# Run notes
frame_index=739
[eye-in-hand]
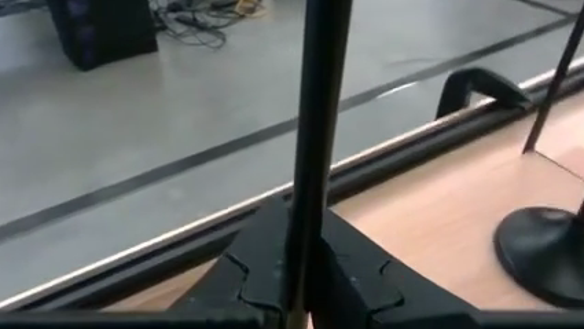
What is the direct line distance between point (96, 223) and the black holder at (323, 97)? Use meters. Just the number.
1.593

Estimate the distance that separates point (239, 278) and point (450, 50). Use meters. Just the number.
2.540

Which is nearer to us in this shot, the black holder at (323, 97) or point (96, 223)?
black holder at (323, 97)

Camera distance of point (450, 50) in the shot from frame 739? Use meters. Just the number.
2.385

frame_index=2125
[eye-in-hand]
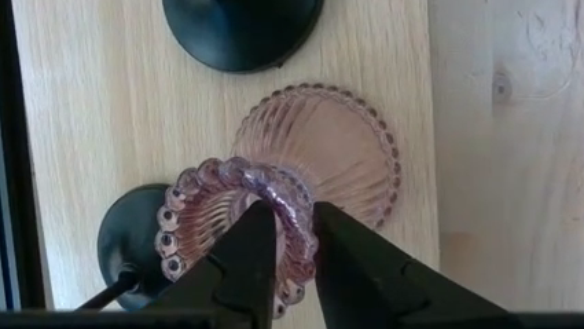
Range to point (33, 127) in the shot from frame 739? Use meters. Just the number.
1.941

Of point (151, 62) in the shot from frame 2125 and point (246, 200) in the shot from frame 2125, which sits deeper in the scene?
point (151, 62) in the shot from frame 2125

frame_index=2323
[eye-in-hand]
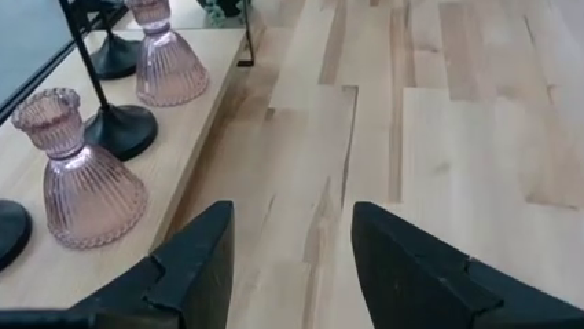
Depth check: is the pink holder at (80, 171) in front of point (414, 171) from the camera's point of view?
yes

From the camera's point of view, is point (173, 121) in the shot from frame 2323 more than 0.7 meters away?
no

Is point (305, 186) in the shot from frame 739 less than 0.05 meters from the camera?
no

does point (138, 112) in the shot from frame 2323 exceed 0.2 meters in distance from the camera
yes

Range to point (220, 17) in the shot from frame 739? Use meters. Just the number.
2.809

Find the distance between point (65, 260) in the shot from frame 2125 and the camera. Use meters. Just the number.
0.226

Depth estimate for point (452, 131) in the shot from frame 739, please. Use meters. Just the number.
0.419

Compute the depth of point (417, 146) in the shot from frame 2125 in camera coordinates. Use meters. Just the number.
0.173

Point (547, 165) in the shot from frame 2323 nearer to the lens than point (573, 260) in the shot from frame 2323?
no

